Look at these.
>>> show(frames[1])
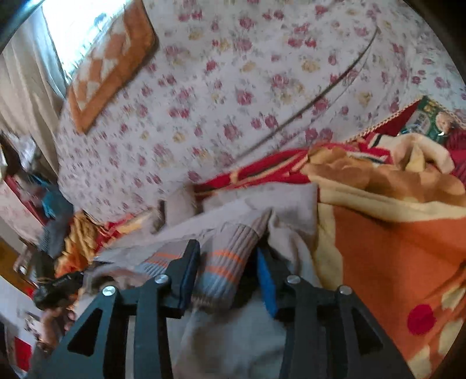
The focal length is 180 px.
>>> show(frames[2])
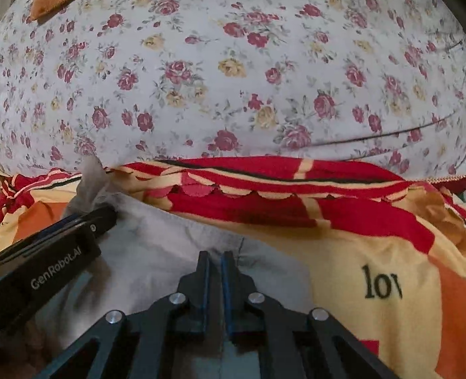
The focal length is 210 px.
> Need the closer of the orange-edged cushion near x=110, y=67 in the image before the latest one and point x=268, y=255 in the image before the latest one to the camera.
point x=268, y=255 in the image before the latest one
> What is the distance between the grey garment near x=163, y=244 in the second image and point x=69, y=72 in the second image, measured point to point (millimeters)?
287 mm
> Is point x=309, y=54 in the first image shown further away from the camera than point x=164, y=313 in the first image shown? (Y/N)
Y
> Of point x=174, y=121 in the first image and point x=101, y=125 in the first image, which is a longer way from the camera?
point x=101, y=125 in the first image
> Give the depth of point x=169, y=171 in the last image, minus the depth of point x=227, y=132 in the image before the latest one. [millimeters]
-60 mm
